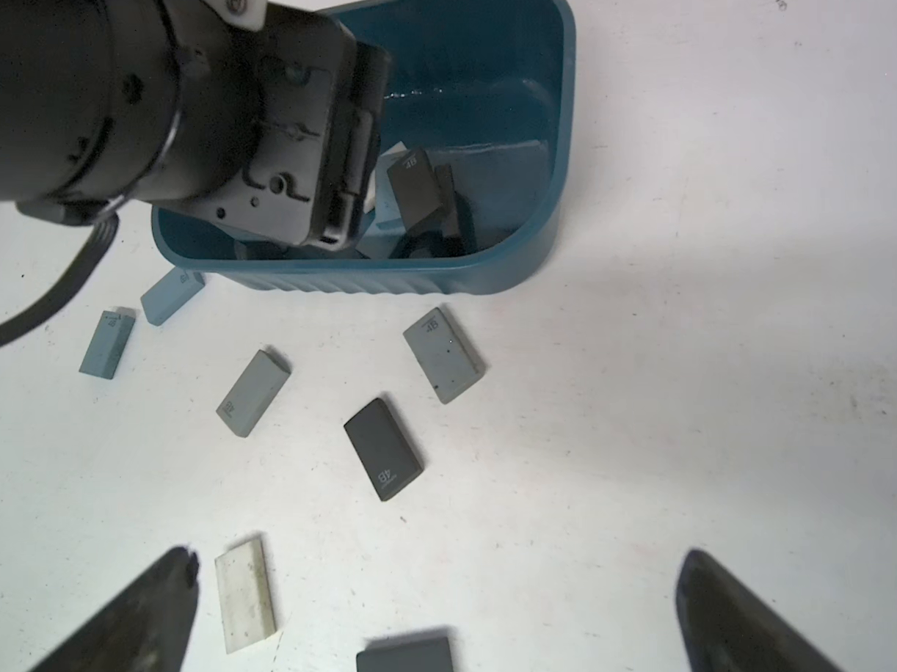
From the tips of the fingers, how far is it to the small blue eraser at 111,334, in centimetres? Just the number.
35.0
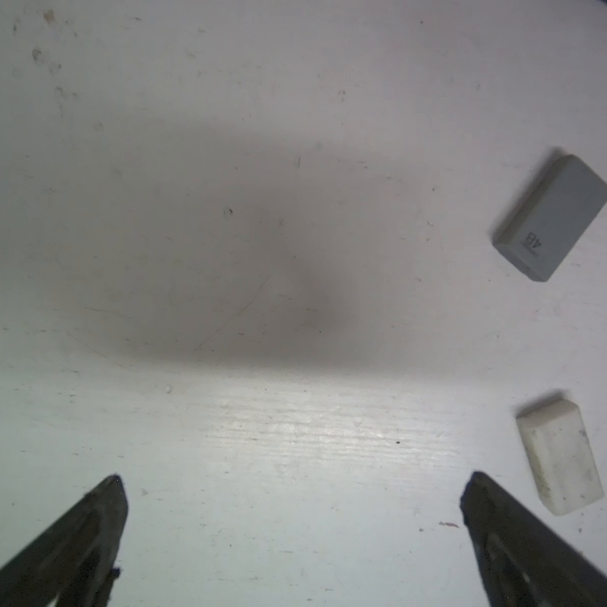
From the tips of the fingers, how far is it to the white eraser at 550,428, in centimetres? Just the number.
12.5
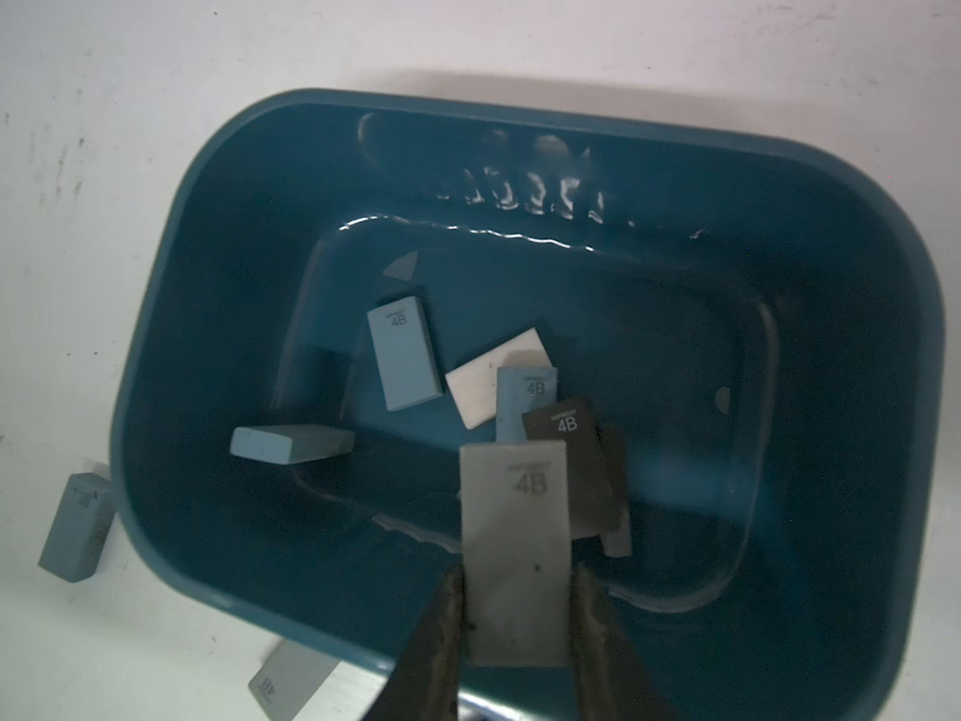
From the tips of the fingers, how far is it to the grey eraser at 86,512, in centimetres? Just the number.
24.7
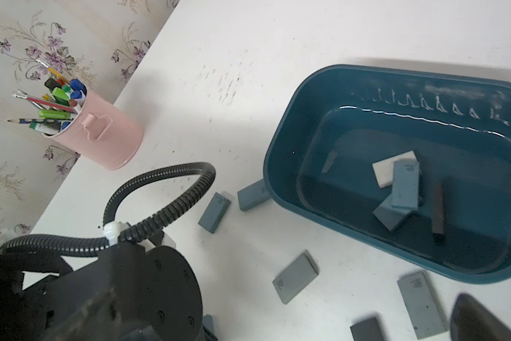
From the tips of the fingers, how far is it to the black eraser at 368,336, in centimetres? Just the number.
24.9
